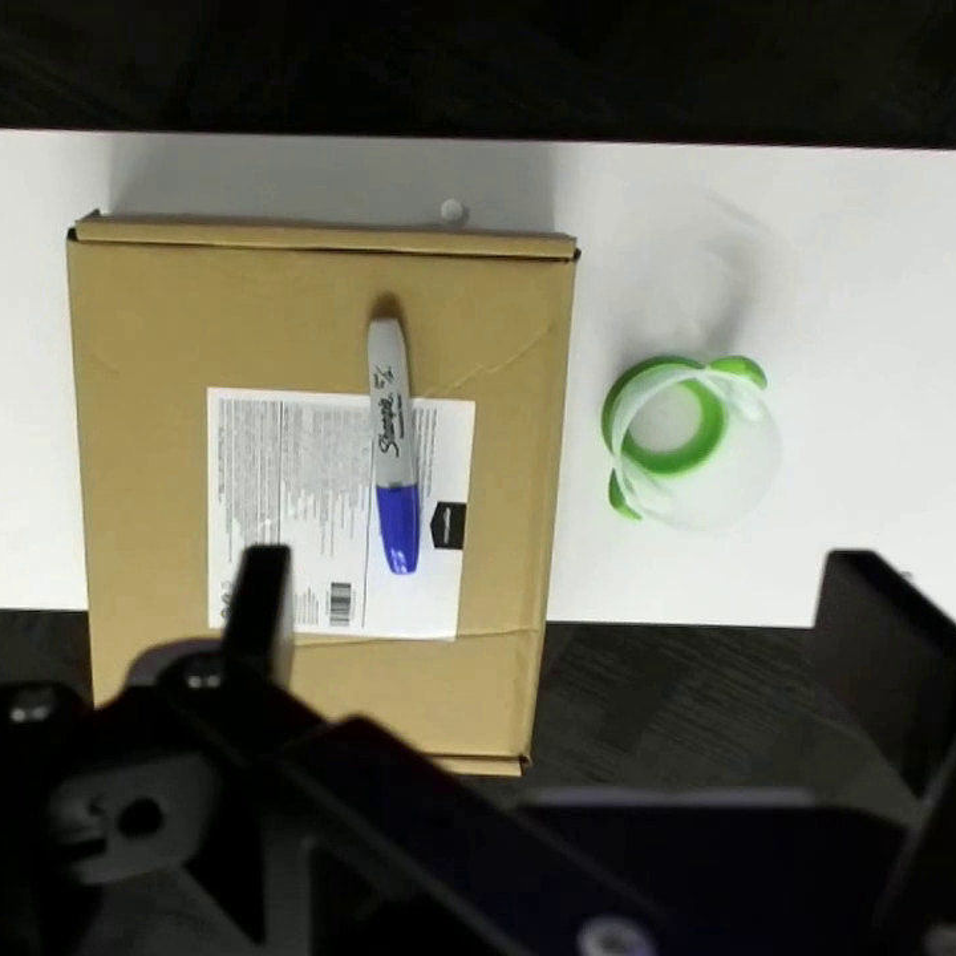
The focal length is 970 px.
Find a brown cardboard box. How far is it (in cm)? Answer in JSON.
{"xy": [514, 505], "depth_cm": 52.0}
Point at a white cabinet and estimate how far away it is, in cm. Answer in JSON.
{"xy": [954, 425], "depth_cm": 59.7}
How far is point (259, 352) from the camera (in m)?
0.494
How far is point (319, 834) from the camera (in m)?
0.088
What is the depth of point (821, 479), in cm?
60.8
